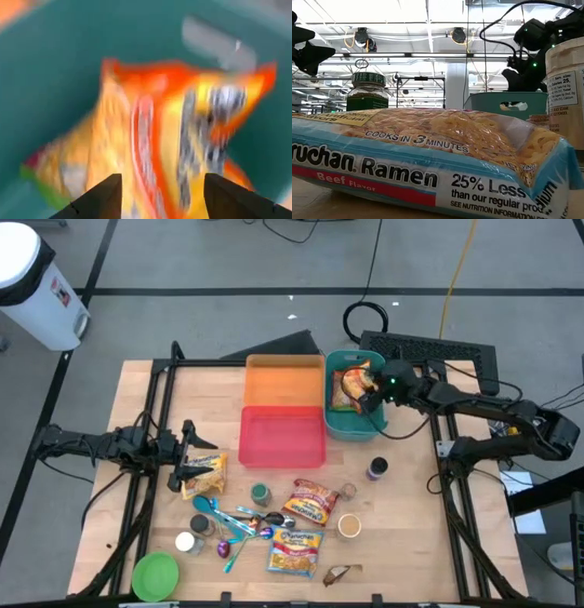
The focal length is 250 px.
fingertip-to-orange food packet @ (169,147) lateral offset: 0.006 meters right
gripper line to the orange food packet @ (169,147), vertical (wrist cam): 0.004 meters up
